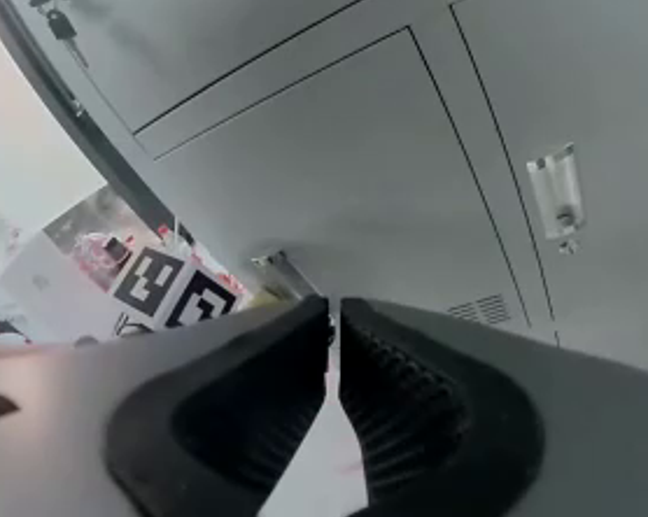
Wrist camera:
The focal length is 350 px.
**Question:** Depth to the point at [236, 308], please. No need to be exact.
**Answer:** It's about 32 centimeters away.

**Question:** Depth to the point at [644, 36], please. No need to be exact.
**Answer:** It's about 17 centimeters away.

**Question:** Depth to the point at [541, 243], please. No need to be exact.
**Answer:** It's about 33 centimeters away.

**Question:** Depth to the point at [495, 310], please. No need to be exact.
**Answer:** It's about 42 centimeters away.

**Question:** Depth to the point at [299, 245], please. No need to be exact.
**Answer:** It's about 37 centimeters away.

